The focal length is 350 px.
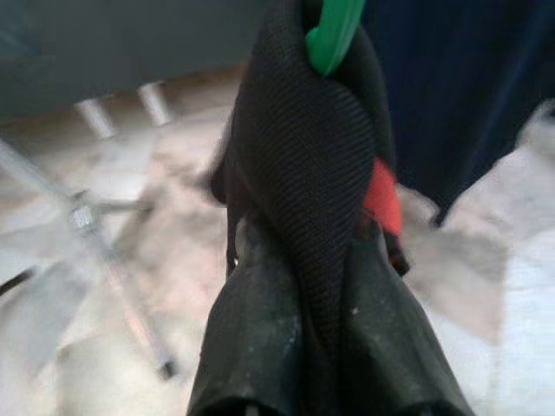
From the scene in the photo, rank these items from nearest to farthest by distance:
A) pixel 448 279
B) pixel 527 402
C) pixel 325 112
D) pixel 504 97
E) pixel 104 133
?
pixel 325 112
pixel 504 97
pixel 527 402
pixel 448 279
pixel 104 133

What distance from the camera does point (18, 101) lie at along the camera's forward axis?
882 millimetres

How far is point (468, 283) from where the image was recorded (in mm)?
763

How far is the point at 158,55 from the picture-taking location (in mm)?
881

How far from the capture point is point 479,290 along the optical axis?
75.2cm

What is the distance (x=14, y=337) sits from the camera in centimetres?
77.9

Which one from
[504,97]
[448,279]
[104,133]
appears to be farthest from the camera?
[104,133]

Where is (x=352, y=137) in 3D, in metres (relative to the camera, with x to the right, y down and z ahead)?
(0.013, -0.013, 0.061)

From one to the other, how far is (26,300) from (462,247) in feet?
3.437

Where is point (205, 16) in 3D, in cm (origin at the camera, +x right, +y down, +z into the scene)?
(-17.7, -47.0, 83.8)

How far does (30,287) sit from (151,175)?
41.1 cm

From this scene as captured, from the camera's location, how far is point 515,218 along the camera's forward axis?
0.841 metres

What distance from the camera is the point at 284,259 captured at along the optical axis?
0.065 meters

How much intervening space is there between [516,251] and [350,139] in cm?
91.9

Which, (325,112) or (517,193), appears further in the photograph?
(517,193)

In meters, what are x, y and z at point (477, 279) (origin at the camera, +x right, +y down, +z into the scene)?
(0.445, 0.158, 0.767)

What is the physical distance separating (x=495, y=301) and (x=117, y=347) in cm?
81.5

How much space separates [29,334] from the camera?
0.778m

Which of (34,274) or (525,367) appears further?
(34,274)

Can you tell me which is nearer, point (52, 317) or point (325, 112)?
point (325, 112)

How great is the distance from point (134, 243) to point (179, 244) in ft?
0.390

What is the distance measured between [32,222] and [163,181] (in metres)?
0.372

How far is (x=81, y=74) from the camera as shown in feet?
2.859
